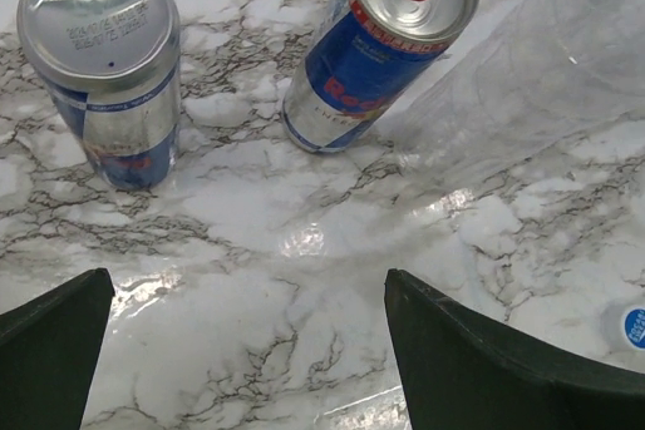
- the cap located at (640, 327) lateral side vs the fingertips: Right
- forward reach from the fingertips to the bottle located at (565, 52): 2.8 inches
- axial distance tip to the cap located at (640, 327): 2.4 inches
- side offset from the fingertips to the bottle located at (565, 52): Right by 4.3 inches
